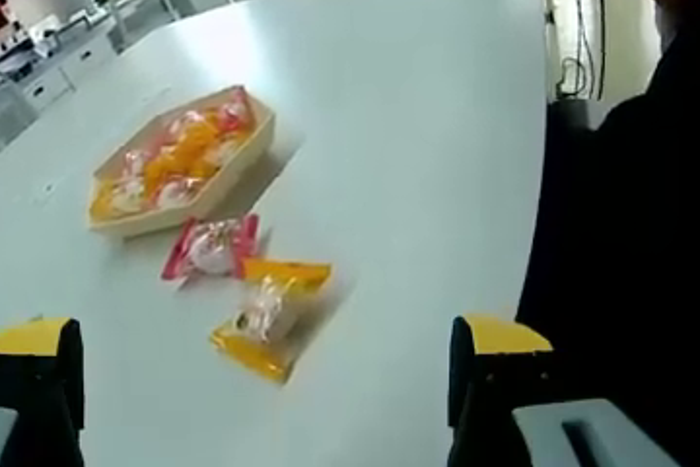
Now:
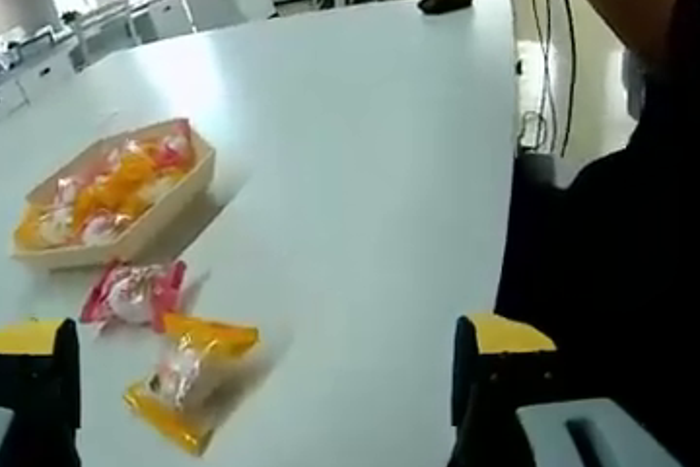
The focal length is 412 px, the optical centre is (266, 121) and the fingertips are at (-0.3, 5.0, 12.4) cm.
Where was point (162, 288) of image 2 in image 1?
[239, 239]
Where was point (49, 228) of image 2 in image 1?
[123, 199]
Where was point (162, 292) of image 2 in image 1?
[240, 242]
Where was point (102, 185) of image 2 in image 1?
[169, 154]
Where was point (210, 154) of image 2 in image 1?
[270, 117]
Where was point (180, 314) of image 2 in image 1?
[258, 259]
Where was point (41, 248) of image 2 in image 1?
[118, 217]
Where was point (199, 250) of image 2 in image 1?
[267, 202]
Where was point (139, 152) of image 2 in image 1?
[201, 121]
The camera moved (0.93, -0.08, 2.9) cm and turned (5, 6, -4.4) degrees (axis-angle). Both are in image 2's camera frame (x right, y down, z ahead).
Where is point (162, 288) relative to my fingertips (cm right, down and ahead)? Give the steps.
Match in image 1: (239, 239)
Lens distortion: too large to triangulate
Depth by eye ≈ 21.9 cm
Right of the camera ≈ -6.0 cm
Down from the camera ≈ 9.7 cm
From the fingertips = (right, down, depth) - fingertips = (-6.0, 9.7, 21.9) - (-0.3, 5.0, 12.4) = (-5.7, 4.7, 9.5) cm
Would closing now pinch that exact spot? no
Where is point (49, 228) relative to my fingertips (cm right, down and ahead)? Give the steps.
Match in image 1: (123, 199)
Lens distortion: too large to triangulate
Depth by eye ≈ 30.6 cm
Right of the camera ≈ -18.4 cm
Down from the camera ≈ 9.1 cm
From the fingertips = (right, down, depth) - fingertips = (-18.4, 9.1, 30.6) - (-0.3, 5.0, 12.4) = (-18.1, 4.1, 18.2) cm
Would closing now pinch that exact spot? no
